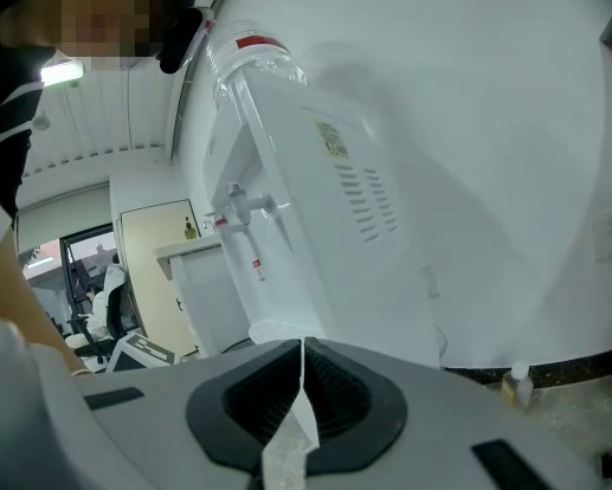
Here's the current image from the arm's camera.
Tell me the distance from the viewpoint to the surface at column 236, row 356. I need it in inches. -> 3.0 in
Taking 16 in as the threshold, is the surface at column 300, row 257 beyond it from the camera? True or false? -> false
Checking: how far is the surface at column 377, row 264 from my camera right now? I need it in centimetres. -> 23.8 cm
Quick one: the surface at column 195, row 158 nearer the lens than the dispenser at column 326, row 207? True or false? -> false
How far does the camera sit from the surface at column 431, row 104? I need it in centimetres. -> 29.5 cm
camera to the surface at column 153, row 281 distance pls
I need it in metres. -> 1.377 m
